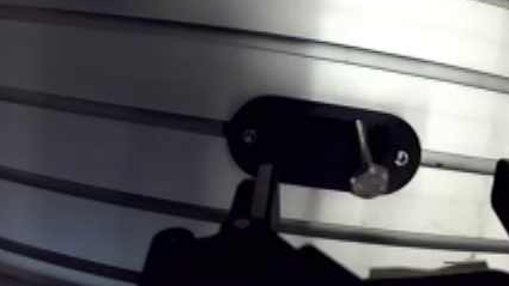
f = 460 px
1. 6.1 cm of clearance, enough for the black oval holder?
yes
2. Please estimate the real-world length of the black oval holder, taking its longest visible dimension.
10.8 cm
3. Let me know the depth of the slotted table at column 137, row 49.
23.8 cm
